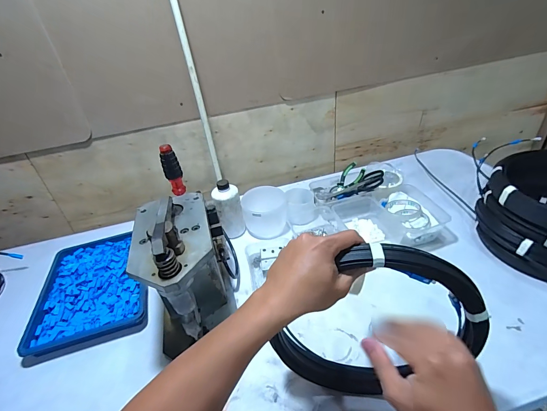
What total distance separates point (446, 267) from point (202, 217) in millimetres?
386

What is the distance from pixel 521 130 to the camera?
51.77 inches

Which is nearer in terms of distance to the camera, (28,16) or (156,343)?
(156,343)

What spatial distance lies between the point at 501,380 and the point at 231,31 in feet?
3.207

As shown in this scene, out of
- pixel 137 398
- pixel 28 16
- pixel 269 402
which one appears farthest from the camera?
pixel 28 16

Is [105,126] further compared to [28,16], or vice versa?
[105,126]

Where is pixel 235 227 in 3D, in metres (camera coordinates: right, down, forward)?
(-0.108, 0.063, 0.810)

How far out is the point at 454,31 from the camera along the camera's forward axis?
1.009 m

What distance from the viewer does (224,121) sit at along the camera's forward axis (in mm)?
962

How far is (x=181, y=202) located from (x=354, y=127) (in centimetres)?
78.0

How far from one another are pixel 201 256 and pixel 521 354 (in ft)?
1.795

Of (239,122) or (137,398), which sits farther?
(239,122)

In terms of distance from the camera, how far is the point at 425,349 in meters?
0.289

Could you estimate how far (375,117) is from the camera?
112.0 centimetres

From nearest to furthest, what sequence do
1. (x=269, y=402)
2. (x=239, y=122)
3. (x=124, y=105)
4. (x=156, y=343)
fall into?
(x=269, y=402) → (x=156, y=343) → (x=124, y=105) → (x=239, y=122)

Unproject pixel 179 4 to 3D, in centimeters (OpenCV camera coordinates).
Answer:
(-23.7, -50.3, 74.1)

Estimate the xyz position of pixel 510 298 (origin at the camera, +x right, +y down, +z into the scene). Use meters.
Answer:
(0.455, 0.180, 0.575)

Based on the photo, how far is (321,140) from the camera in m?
1.104

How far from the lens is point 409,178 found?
0.947 metres

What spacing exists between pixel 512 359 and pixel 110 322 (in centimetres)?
74.1

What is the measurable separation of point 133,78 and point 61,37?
0.588 feet

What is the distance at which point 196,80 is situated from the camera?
810 mm

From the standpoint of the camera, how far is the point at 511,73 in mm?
1154
